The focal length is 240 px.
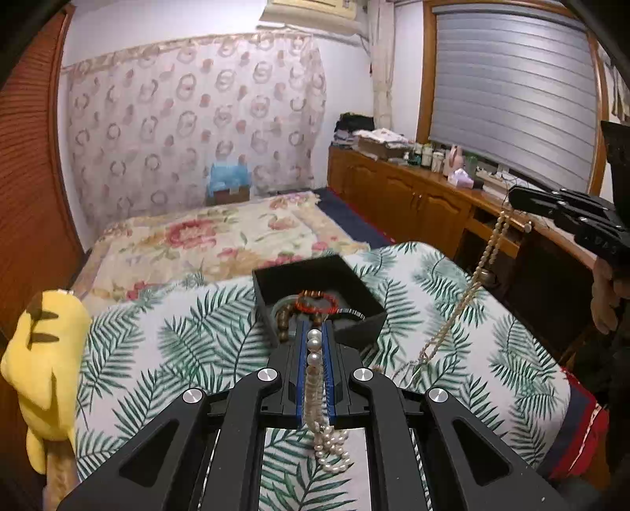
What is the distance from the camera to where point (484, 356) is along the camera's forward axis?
0.876 ft

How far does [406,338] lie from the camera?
11.80 inches

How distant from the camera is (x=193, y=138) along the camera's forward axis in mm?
1583

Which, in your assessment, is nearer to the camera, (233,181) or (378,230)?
(378,230)

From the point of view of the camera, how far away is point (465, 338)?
296mm

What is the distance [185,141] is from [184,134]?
0.060 metres

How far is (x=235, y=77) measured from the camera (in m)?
1.433

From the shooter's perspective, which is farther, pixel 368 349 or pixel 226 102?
pixel 226 102

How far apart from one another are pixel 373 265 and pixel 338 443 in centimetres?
30.9

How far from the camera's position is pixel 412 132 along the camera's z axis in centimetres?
173.5

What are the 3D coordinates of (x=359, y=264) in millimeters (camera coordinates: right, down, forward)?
(79, -5, 423)

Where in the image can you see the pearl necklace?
[456, 310]

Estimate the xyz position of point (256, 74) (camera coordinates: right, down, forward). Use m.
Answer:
(-0.481, -1.600, 1.487)

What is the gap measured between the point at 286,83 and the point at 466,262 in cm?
200.7

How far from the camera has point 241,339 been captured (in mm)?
285

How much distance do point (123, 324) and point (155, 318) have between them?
60 millimetres

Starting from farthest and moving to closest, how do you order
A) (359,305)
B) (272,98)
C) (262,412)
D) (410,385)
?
(272,98) > (359,305) > (410,385) > (262,412)

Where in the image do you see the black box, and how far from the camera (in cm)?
(354, 287), 32.3 cm

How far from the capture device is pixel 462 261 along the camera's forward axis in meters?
1.358
